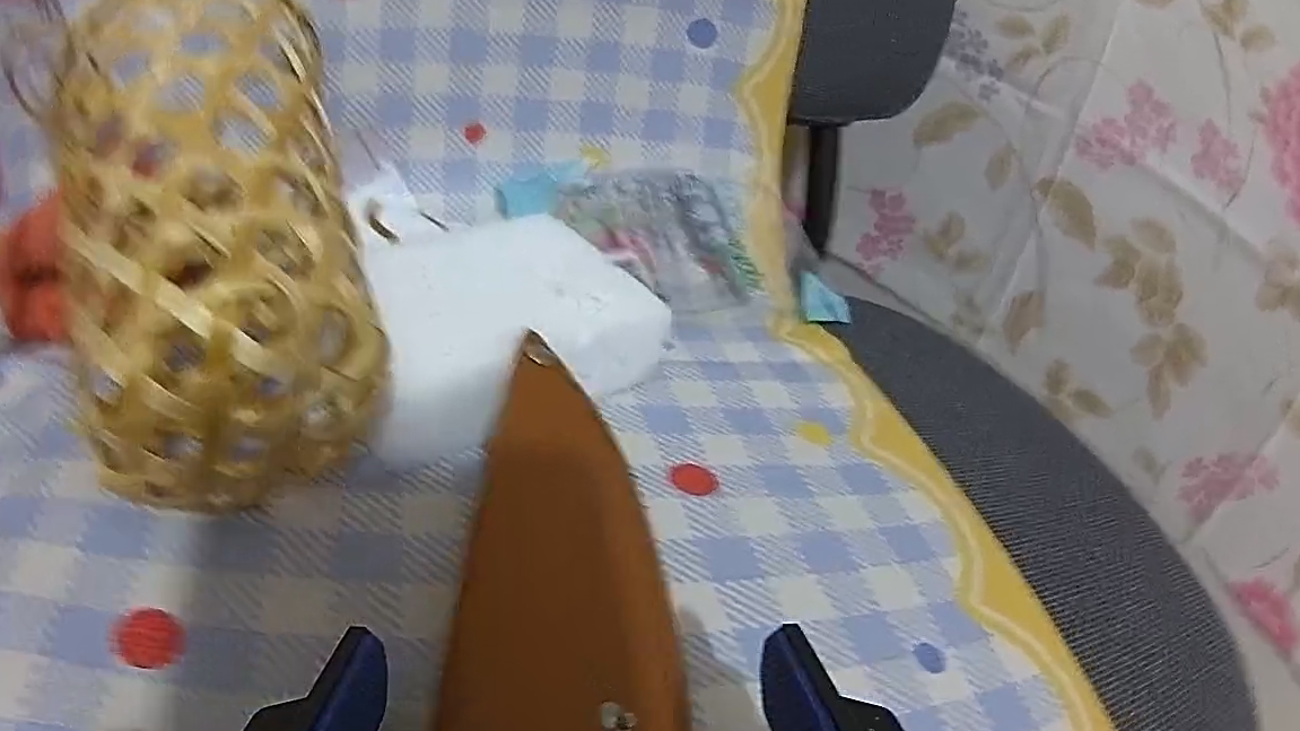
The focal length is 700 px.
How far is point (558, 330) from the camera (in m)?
0.19
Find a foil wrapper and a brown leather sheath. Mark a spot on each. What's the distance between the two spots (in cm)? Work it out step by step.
Foil wrapper: pixel (680, 238), depth ~ 29.4 cm
Brown leather sheath: pixel (556, 668), depth ~ 13.0 cm
Offset in the image plane ~ 14.7 cm
Depth offset = 29.4 - 13.0 = 16.4 cm
Distance = sqrt(offset in the image plane**2 + depth offset**2) = sqrt(14.7**2 + 16.4**2) = 22.0 cm
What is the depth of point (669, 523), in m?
0.18
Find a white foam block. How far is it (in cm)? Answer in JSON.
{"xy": [522, 329], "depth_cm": 18.7}
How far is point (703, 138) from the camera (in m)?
0.30
